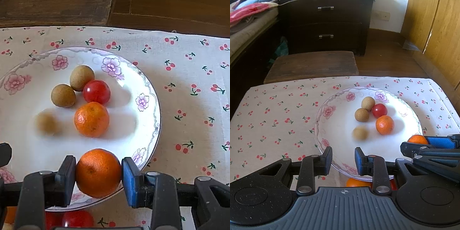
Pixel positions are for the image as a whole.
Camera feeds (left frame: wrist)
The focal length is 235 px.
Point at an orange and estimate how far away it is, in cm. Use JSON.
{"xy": [98, 172], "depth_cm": 13.0}
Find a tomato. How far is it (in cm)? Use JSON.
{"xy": [96, 92], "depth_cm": 23.8}
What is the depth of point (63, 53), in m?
0.272
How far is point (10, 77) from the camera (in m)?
0.257
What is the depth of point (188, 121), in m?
0.237
